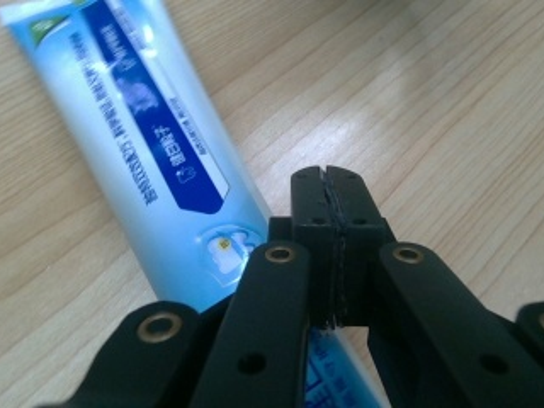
Q1. What's the range from the camera to the spot at (345, 58)?
A1. 154mm

Q2. is the spot at (368, 51) closer than 100mm to the camera
Answer yes or no.
A2. no

Q3. Report the depth difference of the spot at (140, 221) with respect to the spot at (306, 300).
A3. 51mm

Q4. Please identify which of the spot at (50, 67) and the spot at (16, 48) is nearest the camera.
A4. the spot at (50, 67)

Q5. How far from the camera would you say the spot at (315, 104) is?
A5. 146mm

Q6. Please determine how far apart the spot at (140, 221) and the spot at (16, 48) are.
A6. 97mm

Q7. Report the point-to-point distance between the spot at (345, 58) and the spot at (315, 104).
A7. 27mm

